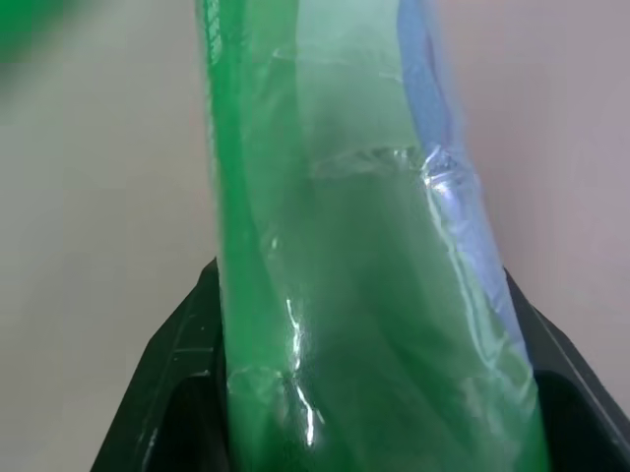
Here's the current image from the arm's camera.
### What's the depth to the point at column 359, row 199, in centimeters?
The point at column 359, row 199 sits about 6.2 cm away.

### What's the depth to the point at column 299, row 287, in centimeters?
The camera is 6.0 cm from the point at column 299, row 287.

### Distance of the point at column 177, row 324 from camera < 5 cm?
No

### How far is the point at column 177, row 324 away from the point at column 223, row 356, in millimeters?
Somewhere around 11 mm.

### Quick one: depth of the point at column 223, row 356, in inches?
Approximately 2.5 in.

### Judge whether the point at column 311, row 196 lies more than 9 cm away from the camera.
No

